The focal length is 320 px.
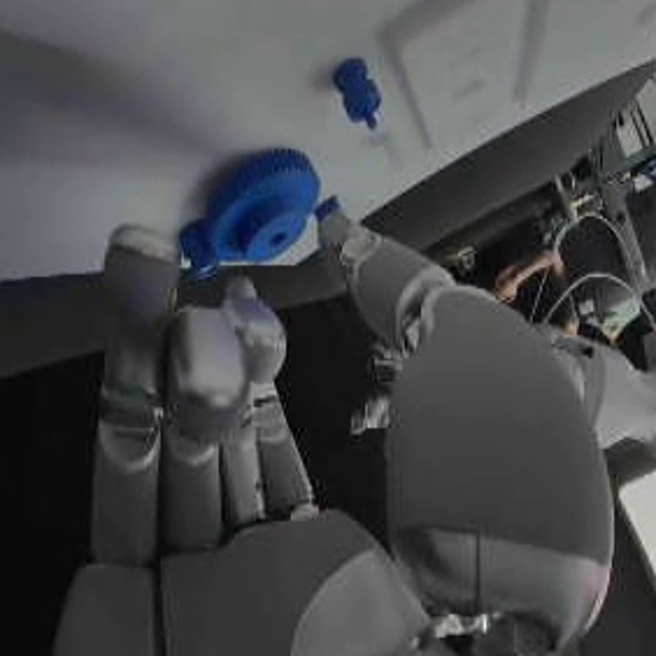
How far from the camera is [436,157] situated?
0.211 meters

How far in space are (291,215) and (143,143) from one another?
72 millimetres

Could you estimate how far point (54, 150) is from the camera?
0.222 ft

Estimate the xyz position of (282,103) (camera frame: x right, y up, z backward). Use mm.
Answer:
(-17, 68, -106)

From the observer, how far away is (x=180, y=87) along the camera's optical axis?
0.077 m

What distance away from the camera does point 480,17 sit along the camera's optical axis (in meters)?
0.084

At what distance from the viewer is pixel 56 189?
8.1 cm

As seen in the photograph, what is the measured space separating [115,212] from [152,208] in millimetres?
17

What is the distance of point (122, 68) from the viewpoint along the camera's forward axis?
61 mm

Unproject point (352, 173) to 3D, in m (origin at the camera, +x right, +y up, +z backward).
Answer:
(0.015, 0.077, -0.185)

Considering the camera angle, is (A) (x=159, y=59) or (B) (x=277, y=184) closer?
(A) (x=159, y=59)

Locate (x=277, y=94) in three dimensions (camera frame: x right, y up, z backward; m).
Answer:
(-0.018, 0.067, -0.100)

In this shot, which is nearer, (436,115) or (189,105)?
(189,105)

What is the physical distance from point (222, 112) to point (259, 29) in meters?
0.030

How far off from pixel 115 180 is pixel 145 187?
0.048 ft

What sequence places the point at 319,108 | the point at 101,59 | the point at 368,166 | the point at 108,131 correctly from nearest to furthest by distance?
the point at 101,59 < the point at 108,131 < the point at 319,108 < the point at 368,166

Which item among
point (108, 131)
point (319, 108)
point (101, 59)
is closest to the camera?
point (101, 59)

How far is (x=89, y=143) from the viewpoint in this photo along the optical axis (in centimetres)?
7.5

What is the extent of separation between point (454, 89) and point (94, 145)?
150 millimetres

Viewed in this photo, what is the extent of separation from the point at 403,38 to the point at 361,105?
0.025 metres

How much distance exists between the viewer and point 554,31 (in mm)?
99

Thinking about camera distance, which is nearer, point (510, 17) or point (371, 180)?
point (510, 17)

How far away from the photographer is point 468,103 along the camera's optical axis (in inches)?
5.70
